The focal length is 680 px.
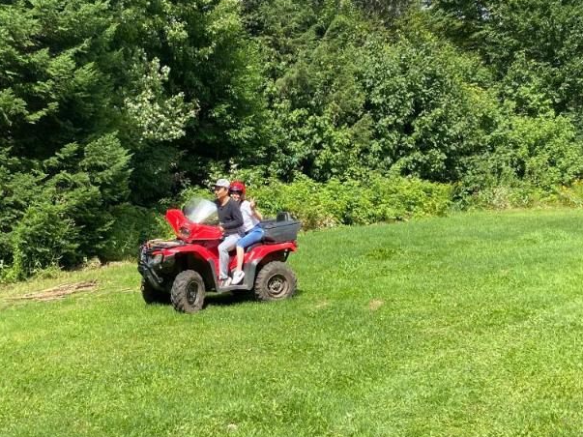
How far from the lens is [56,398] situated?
5.14m

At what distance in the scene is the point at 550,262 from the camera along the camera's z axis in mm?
9971

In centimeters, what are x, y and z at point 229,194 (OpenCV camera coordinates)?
(-76, -29, 815)

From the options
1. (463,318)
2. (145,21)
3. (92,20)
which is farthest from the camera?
(145,21)

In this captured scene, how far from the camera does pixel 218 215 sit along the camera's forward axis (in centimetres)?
809

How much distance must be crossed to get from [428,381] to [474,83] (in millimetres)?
25613

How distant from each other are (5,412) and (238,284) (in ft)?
11.6

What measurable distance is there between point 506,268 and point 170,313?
4.76 meters

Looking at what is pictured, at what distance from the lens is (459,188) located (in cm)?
2201

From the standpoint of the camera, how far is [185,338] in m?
6.73

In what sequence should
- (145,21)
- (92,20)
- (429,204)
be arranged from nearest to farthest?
(92,20), (145,21), (429,204)

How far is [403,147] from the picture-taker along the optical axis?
2216 centimetres

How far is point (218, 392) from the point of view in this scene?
5.15m

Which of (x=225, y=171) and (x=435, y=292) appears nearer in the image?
(x=435, y=292)

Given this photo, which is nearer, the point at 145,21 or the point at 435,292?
the point at 435,292

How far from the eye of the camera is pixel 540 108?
90.7 feet

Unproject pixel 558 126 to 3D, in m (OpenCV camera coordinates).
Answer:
(9.94, -3.49, 25.82)

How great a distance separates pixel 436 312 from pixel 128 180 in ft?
29.0

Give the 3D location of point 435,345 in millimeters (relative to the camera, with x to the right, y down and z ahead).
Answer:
(1263, 1115, 6129)

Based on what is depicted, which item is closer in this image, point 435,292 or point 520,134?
point 435,292

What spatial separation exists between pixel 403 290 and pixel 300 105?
14.3m

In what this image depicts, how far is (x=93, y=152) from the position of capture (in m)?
12.6

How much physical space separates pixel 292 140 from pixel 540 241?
10.5 m
